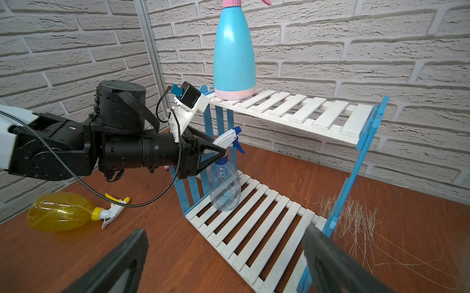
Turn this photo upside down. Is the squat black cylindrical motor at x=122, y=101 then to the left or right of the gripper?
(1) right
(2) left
(1)
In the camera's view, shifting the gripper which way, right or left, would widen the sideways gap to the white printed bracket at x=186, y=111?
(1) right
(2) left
(1)
